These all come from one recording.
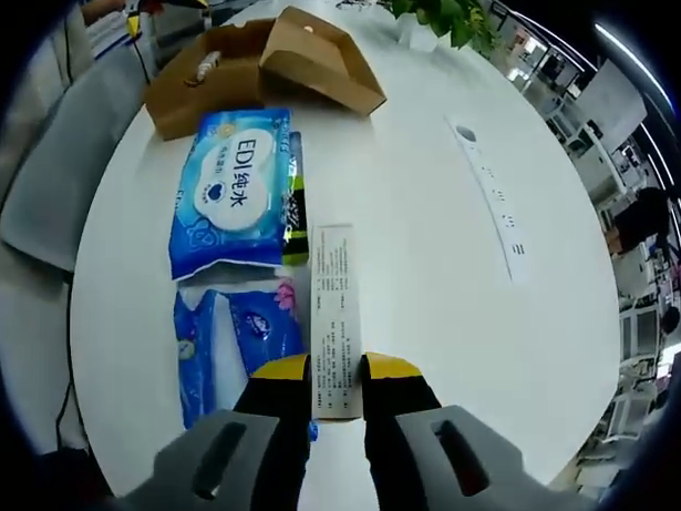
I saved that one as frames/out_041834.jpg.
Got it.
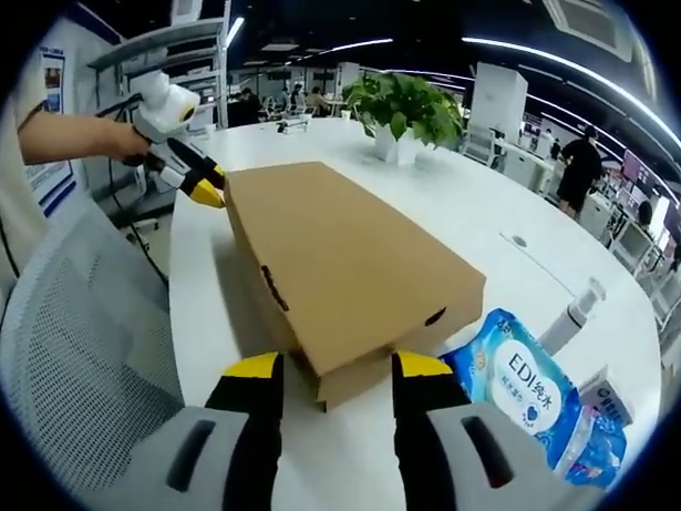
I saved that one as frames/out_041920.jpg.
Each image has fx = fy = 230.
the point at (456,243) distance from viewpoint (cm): 36.5
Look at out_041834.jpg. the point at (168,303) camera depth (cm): 17.1
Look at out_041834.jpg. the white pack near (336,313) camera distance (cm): 12.6
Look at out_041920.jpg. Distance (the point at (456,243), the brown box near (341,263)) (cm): 29.1
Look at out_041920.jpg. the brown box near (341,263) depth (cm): 15.5
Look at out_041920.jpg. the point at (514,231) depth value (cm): 42.5
